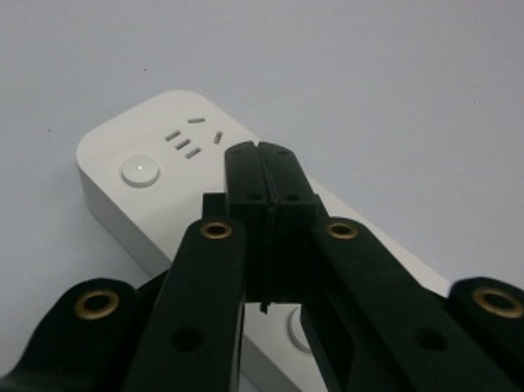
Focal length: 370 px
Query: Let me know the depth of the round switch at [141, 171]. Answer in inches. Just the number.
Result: 6
